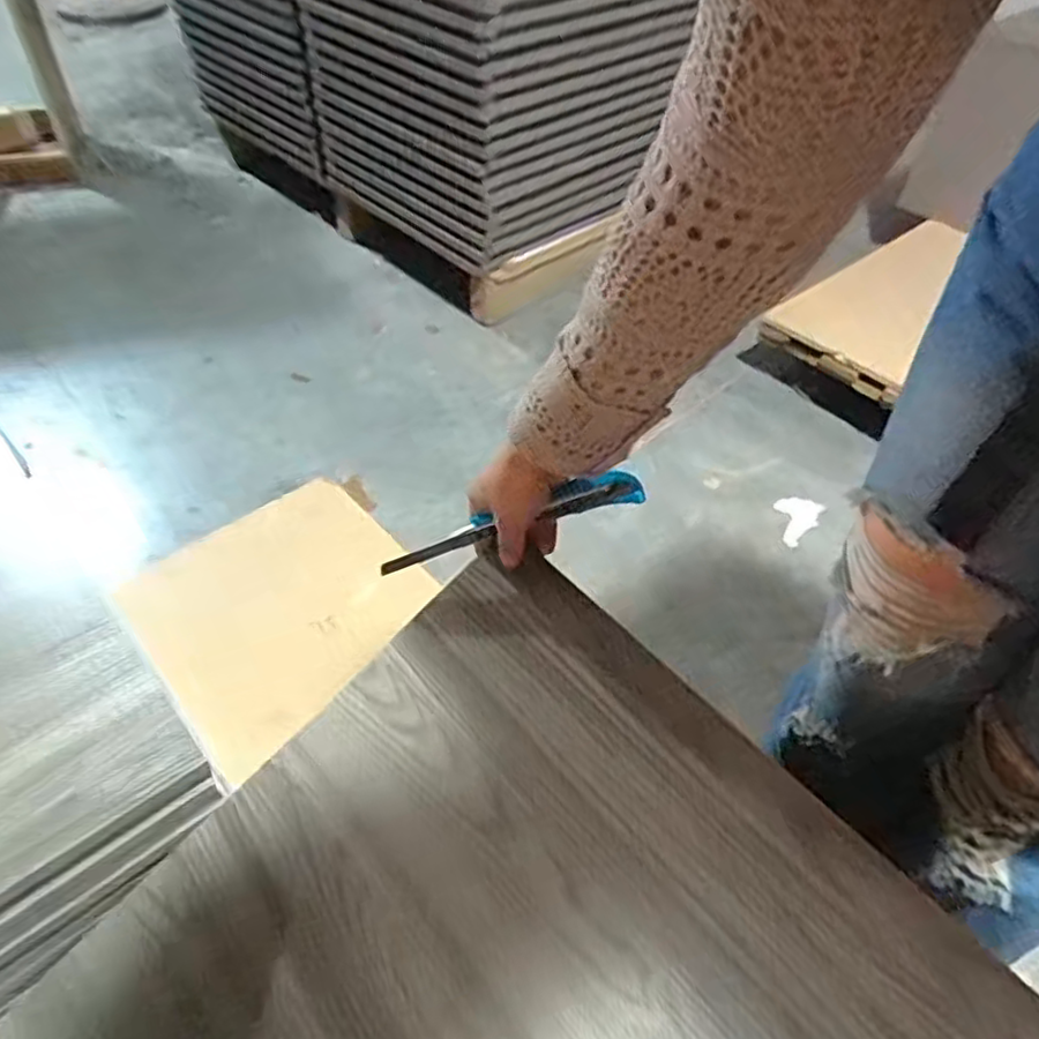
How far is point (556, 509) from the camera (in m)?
0.59
